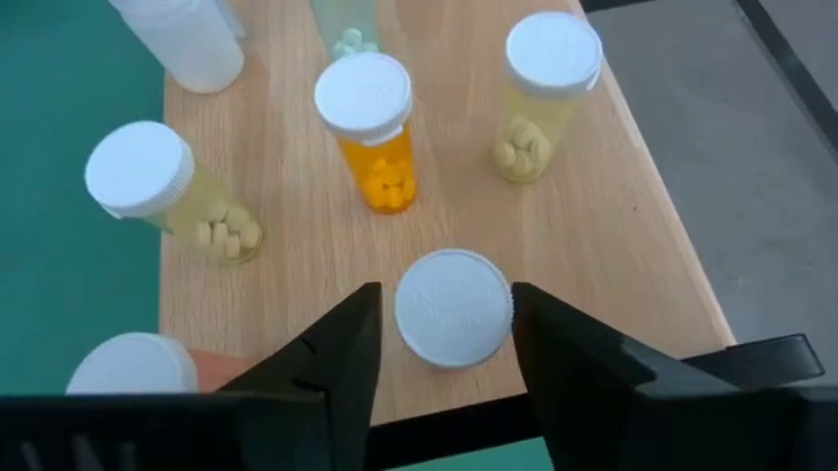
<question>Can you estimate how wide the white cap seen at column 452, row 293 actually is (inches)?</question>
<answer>1.0 inches</answer>
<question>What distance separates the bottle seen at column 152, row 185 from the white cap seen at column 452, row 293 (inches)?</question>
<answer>3.2 inches</answer>
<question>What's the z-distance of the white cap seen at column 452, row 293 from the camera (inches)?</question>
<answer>3.9 inches</answer>
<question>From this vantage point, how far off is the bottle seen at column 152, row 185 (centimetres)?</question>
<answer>11.0 centimetres</answer>
